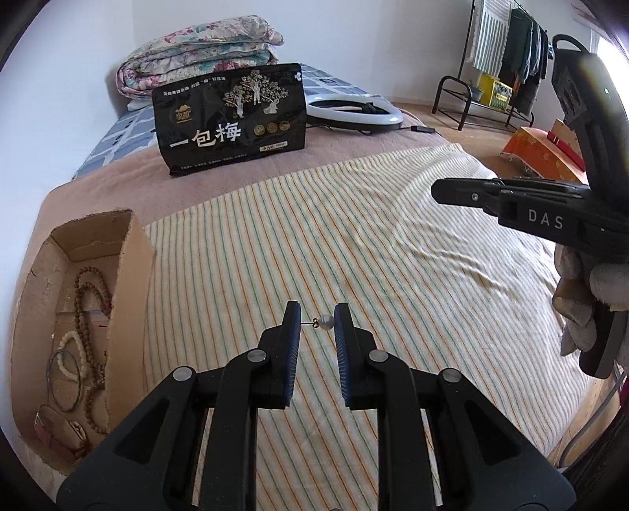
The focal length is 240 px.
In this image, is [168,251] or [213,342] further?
[168,251]

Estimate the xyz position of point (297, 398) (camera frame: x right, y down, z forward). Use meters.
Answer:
(-0.014, 0.115, 0.159)

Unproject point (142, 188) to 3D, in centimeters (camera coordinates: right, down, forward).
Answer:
(-28.4, -9.7, 31.5)

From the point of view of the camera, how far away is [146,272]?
0.205 meters

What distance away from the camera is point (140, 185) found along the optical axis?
32.0 cm

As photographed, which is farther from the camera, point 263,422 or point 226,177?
point 226,177

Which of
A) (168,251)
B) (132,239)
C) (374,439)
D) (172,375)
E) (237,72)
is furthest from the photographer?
(237,72)

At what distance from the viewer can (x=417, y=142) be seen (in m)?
0.441

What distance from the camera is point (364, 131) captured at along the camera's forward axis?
1.479ft

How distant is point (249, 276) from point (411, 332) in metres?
0.159

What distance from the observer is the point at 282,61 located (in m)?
1.202

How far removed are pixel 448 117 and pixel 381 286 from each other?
2.095 metres

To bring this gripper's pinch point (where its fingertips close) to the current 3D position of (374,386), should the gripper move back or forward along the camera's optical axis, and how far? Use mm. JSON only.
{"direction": "back", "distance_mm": 63}

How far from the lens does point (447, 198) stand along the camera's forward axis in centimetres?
15.5

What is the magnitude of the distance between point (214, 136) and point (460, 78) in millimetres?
1932

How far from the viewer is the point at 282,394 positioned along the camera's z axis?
0.067 meters

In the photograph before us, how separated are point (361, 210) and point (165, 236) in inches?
9.49

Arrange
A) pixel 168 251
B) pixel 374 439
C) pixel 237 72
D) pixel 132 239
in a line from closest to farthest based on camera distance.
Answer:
pixel 374 439 < pixel 132 239 < pixel 168 251 < pixel 237 72

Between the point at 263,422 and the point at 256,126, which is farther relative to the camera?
the point at 256,126

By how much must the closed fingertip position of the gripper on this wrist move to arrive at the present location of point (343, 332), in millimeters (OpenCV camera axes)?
(12, 0, -36)

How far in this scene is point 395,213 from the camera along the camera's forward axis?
0.943 ft

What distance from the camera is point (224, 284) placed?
0.712ft

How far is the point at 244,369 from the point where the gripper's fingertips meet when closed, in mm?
63

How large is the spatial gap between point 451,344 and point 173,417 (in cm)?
22.2

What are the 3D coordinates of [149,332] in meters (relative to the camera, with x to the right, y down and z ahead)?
(-0.155, 0.079, 0.178)

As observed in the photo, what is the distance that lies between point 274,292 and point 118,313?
140mm

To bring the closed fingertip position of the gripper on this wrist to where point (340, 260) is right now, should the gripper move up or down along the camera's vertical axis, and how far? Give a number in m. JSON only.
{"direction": "up", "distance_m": 0.022}
